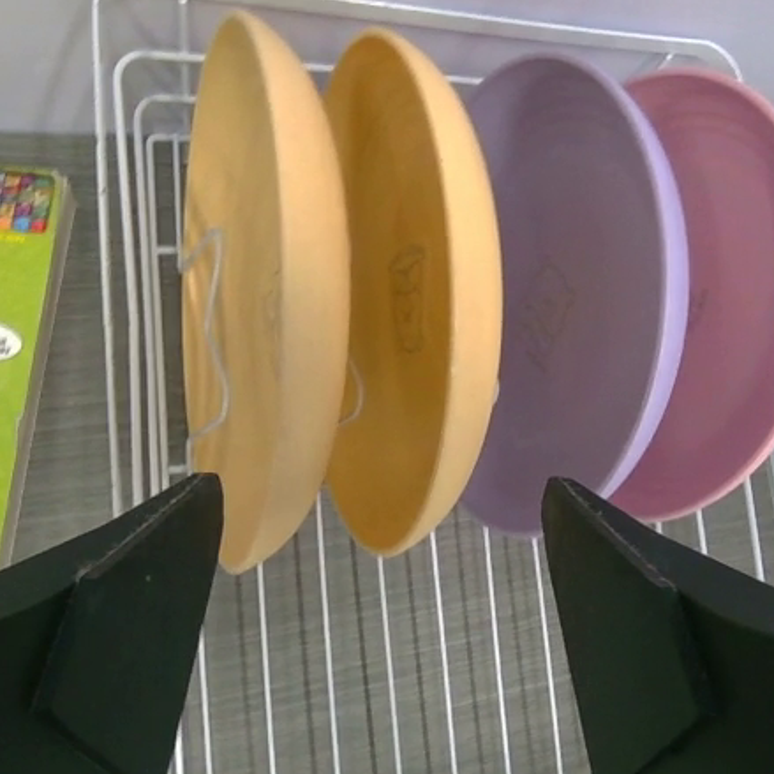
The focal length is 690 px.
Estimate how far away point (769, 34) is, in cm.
35.6
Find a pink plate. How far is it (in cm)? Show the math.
Location: (753, 201)
Endpoints: (718, 497), (736, 81)
Size in the image = √((736 - 718)² + (497 - 81)²) = 416 px
Real size ≈ 15.7 cm
Depth = focal length × real size / size in the image = 690 × 15.7 / 416 = 26.0 cm
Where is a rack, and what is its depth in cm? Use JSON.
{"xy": [374, 692], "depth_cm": 36.2}
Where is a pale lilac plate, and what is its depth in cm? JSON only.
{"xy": [586, 193], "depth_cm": 26.1}
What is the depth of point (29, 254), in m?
0.320
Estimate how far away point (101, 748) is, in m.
0.086
